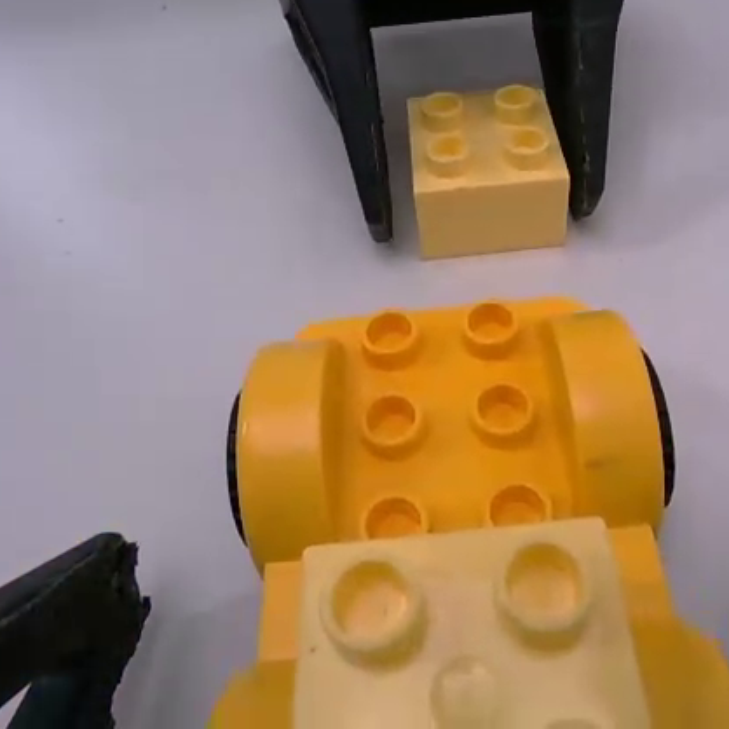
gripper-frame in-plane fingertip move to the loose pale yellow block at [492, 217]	0.5 centimeters right and 2.8 centimeters up.
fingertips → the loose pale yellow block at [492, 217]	7.6 centimeters.
